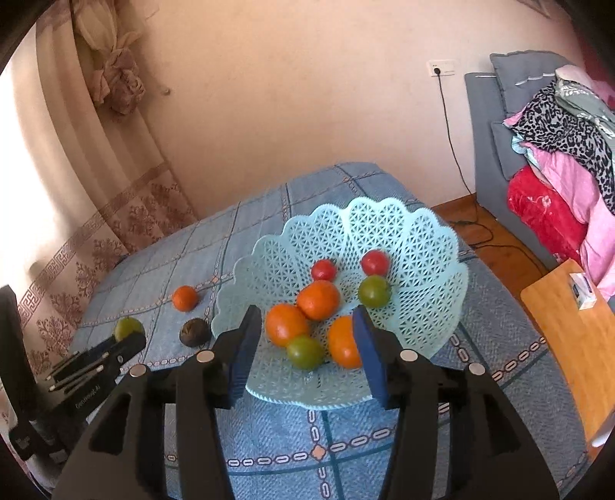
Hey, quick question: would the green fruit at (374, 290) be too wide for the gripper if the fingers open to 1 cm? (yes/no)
yes
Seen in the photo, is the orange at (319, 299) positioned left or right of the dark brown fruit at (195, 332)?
right
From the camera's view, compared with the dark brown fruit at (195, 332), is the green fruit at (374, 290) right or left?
right
